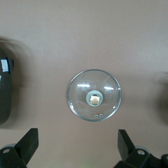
> Estimate the left/right move needed to align the gripper with the lid at 94,94.
0.041 m right
> gripper pushed 0.2 m where it points... still short of the lid at 94,94? Reply YES or NO.
YES
